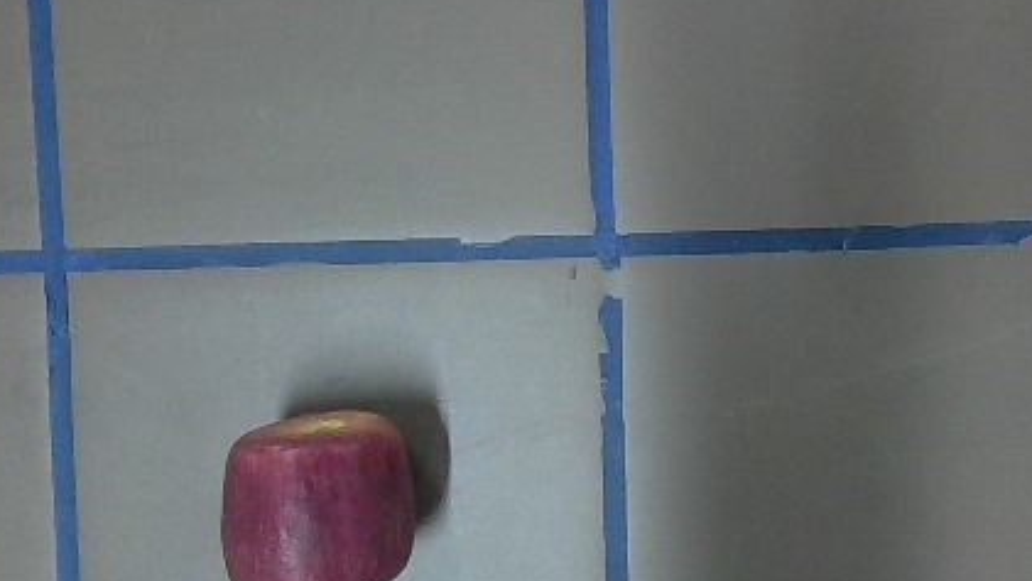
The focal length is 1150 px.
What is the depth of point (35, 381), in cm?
49.5
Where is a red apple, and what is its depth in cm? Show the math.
Position in the image: (319, 486)
Edge pixels: (221, 519), (413, 495)
Size in the image = sqrt((413 - 221)**2 + (519 - 495)**2) = 193 px
Real size ~ 7.3 cm
Distance from the camera = focal length * real size / size in the image = 1150 * 7.3 / 193 = 43.5 cm
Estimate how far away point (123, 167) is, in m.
0.488
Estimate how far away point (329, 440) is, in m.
0.445
